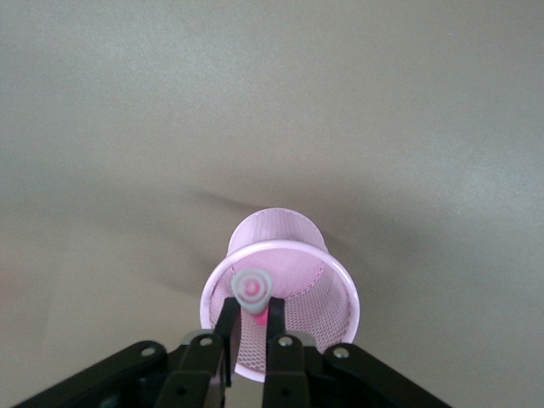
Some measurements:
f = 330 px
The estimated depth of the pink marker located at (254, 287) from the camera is 14.7 cm.
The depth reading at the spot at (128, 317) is 29.0 cm.
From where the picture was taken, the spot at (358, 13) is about 24.0 cm away.
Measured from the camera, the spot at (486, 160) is 26.3 cm away.
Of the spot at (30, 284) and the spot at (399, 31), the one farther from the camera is the spot at (30, 284).
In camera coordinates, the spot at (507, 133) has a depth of 25.9 cm.
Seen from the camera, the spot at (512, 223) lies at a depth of 27.5 cm.
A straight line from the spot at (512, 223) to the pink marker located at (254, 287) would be 24.6 cm long.
